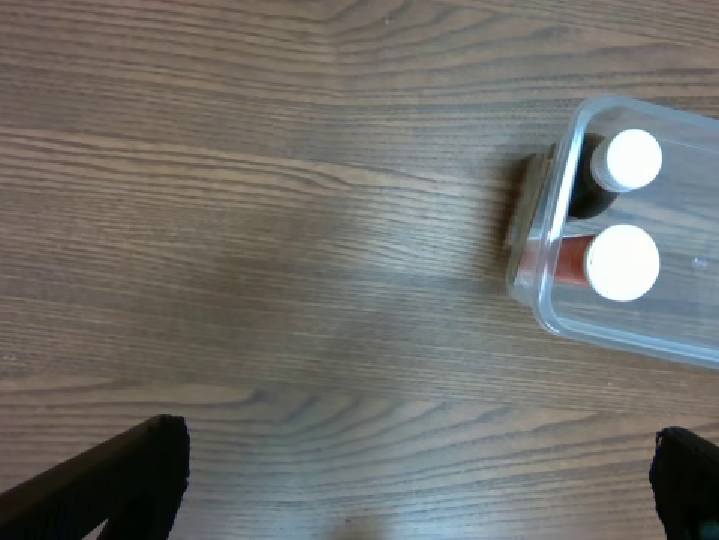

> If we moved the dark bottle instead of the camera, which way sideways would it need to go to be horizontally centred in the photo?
left
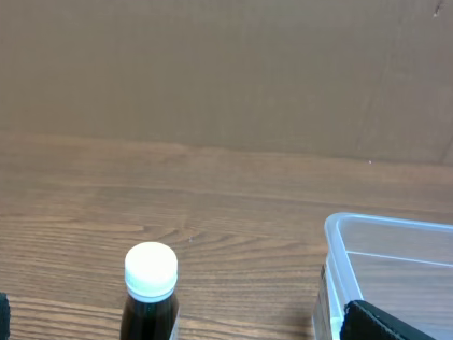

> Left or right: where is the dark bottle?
left
